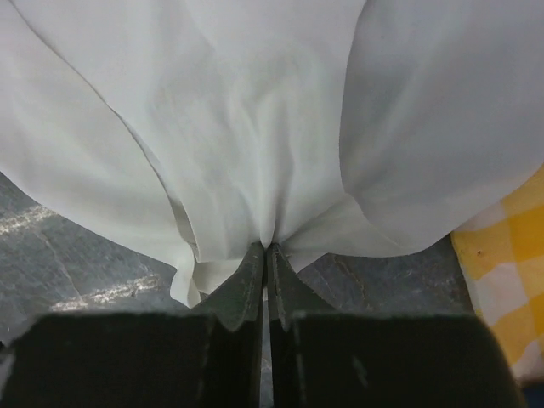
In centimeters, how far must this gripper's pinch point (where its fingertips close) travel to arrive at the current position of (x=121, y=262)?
7.2

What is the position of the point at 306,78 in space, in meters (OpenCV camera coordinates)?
(0.012, -0.043, 0.114)

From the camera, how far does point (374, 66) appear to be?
0.12 metres

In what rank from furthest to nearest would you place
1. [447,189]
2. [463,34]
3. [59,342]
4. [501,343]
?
[501,343]
[447,189]
[463,34]
[59,342]

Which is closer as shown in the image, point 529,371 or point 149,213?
point 149,213

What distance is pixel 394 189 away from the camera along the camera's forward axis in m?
0.13

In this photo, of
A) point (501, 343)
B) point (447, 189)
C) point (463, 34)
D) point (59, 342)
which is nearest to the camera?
point (59, 342)

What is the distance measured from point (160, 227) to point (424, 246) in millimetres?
112

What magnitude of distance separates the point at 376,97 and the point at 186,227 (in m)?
0.09

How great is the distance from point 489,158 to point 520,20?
0.146 feet

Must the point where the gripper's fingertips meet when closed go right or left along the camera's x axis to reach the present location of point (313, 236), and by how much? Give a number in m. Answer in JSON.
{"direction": "right", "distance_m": 0.020}

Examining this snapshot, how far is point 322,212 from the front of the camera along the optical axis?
0.440ft

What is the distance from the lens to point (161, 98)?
12.1 centimetres

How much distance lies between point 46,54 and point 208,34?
6.1 cm

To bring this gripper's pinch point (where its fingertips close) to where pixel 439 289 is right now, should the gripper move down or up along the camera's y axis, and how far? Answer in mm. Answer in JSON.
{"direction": "down", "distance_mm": 20}

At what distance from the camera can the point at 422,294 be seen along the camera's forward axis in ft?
0.52

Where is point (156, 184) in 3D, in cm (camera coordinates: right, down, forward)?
(-4.7, -0.9, 13.7)

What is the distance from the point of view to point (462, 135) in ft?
0.40

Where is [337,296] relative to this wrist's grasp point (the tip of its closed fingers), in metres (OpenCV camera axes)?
(0.035, 0.024, 0.014)

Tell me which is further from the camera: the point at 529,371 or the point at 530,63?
the point at 529,371

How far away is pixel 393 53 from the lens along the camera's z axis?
0.369 ft

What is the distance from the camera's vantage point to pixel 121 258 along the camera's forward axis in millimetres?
161

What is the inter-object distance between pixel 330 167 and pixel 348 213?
2.2 centimetres

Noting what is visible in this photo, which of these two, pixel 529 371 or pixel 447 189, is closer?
pixel 447 189

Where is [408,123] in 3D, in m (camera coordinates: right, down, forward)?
(0.050, -0.030, 0.121)

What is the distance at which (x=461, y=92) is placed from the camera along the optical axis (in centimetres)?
11.6

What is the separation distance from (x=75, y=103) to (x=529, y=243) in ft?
0.62
